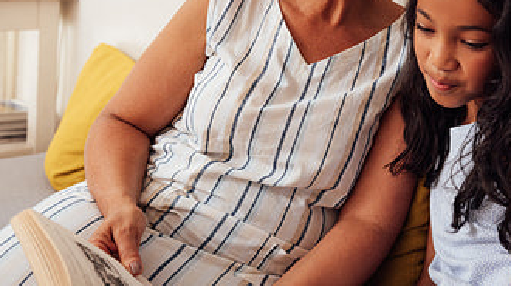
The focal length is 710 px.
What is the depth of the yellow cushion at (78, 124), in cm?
189.5
